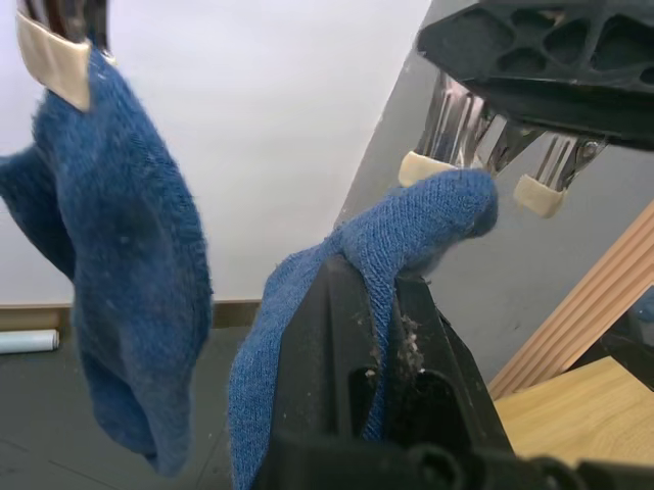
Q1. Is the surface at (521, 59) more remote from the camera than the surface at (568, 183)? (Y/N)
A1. N

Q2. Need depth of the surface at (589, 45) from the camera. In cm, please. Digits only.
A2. 6.5

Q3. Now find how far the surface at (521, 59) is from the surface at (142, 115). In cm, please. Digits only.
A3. 10.7

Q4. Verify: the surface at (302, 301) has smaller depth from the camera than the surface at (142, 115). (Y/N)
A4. Y

